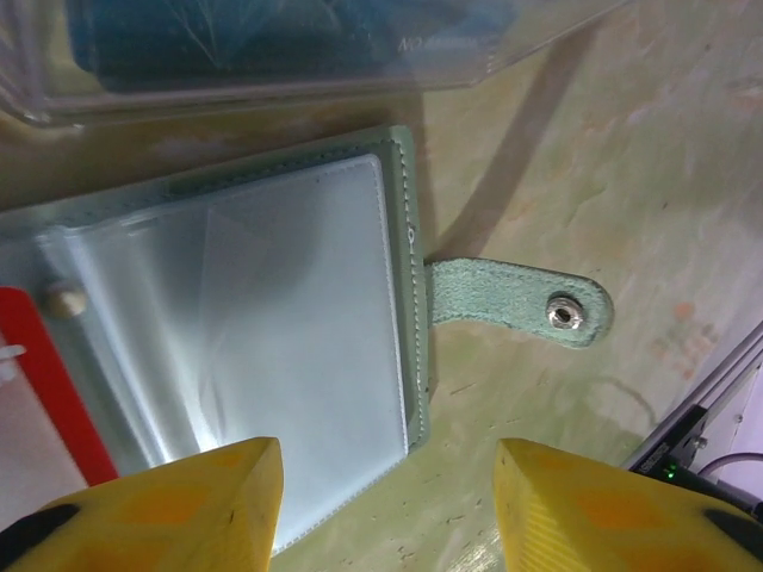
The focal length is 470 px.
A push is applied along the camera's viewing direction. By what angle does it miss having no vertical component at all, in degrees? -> 46°.
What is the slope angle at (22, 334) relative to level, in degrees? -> 7°.
